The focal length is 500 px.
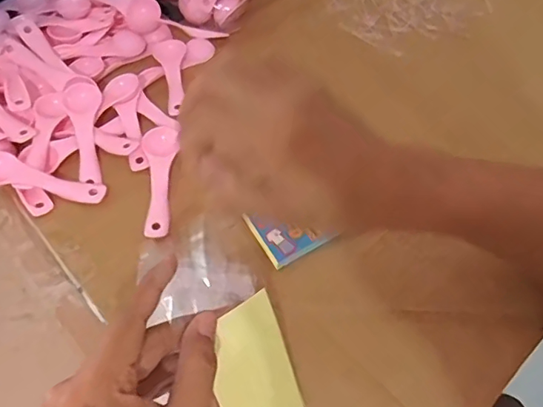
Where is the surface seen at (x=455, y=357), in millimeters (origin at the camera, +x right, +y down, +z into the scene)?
(138, 115, 372)

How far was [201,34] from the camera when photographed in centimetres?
54.8

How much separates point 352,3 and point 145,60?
0.252 m

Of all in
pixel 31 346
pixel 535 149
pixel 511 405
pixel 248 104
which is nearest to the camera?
pixel 248 104

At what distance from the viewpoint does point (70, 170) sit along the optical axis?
0.463m

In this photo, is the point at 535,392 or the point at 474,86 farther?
the point at 535,392

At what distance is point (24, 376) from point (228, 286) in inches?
6.16

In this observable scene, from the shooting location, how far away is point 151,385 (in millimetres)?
279

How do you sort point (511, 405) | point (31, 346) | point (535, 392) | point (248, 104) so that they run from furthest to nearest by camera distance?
point (535, 392)
point (511, 405)
point (31, 346)
point (248, 104)

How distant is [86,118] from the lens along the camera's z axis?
1.535 feet

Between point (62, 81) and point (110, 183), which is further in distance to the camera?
point (62, 81)

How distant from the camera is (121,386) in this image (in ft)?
0.784

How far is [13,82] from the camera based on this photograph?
48.0cm

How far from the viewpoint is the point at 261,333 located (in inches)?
12.43

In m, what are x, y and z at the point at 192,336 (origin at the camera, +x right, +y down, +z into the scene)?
(-0.044, 0.073, 0.276)

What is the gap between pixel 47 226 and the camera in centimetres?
42.7

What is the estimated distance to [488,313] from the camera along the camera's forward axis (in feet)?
1.238

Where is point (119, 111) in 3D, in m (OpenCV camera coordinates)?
(-0.147, -0.090, 0.481)

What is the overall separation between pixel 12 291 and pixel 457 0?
1.875 ft

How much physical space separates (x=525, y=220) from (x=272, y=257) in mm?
189

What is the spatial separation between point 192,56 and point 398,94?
0.229 m

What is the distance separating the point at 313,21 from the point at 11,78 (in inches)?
12.69

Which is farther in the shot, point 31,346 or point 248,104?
point 31,346
